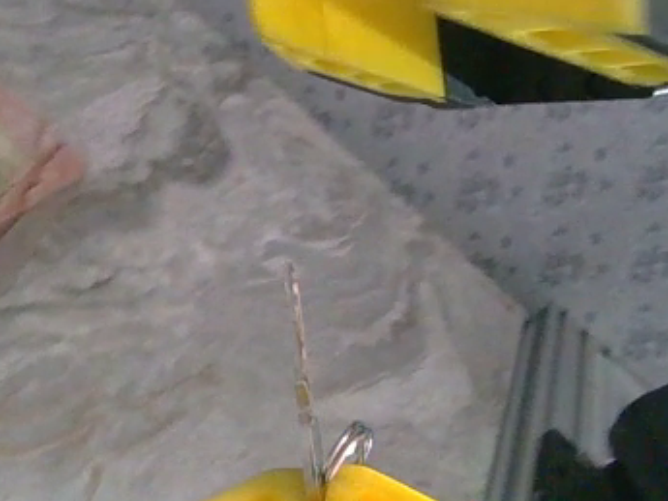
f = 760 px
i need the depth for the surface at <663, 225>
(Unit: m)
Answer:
Approx. 0.723 meters
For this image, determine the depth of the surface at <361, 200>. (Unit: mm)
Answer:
Approx. 694 millimeters
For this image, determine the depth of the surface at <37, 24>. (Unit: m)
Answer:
Approx. 0.551 meters
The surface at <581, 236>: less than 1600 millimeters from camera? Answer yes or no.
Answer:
Yes
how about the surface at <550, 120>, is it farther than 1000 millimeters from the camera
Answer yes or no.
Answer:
No
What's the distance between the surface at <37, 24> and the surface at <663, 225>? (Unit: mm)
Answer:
Approx. 574 millimeters
